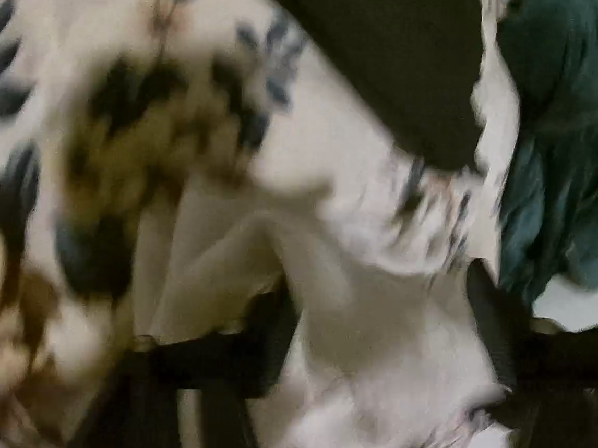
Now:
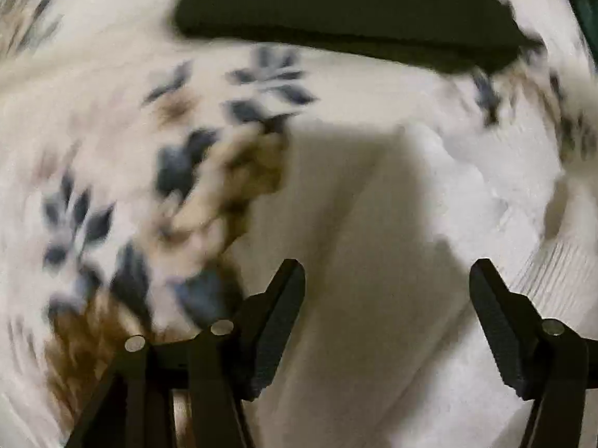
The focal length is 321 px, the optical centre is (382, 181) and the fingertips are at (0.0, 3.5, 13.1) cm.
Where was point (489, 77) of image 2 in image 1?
[422, 169]
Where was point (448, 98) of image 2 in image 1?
[385, 172]
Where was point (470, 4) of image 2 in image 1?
[457, 103]
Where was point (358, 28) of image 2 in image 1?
[368, 65]
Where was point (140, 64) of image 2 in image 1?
out of view
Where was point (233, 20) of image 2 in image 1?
out of view
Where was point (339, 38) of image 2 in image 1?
[348, 61]
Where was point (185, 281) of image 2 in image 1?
[74, 228]
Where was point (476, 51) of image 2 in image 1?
[434, 148]
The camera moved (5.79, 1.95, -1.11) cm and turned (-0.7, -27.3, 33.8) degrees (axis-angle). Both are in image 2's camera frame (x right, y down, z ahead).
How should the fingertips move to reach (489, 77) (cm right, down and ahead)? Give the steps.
Match in image 1: (422, 169)
Lens distortion: too large to triangulate
Estimated depth ≈ 25.6 cm
Right of the camera ≈ 9.2 cm
Down from the camera ≈ -8.9 cm
Offset = (right, down, depth) - fingertips = (9.2, -8.9, 25.6) - (0.0, 3.5, 13.1) = (9.2, -12.4, 12.5) cm
Is that point where the fingertips would close? no
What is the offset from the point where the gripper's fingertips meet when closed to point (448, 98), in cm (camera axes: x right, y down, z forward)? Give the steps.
Match in image 1: (385, 172)
Lens distortion: small
Without the rotation = (385, 172) rotated by (0.7, 27.3, -33.8) degrees = (533, 119)
Disparity in x = 533 - 448 = 85 px
Pixels from centre = 533 - 382 = 151 px
Depth = (focal length * move right - pixels from centre * move ahead) / disparity = (321 * 5.79 - 151 * (-1.11)) / 85 = (1858.59 - (-167.61)) / 85 = 2026.2 / 85 = 23.8 cm
Right of the camera ≈ 5.1 cm
Down from the camera ≈ -6.4 cm
Offset = (right, down, depth) - fingertips = (5.1, -6.4, 23.8) - (0.0, 3.5, 13.1) = (5.1, -9.9, 10.7) cm
Is that point where the fingertips would close? no
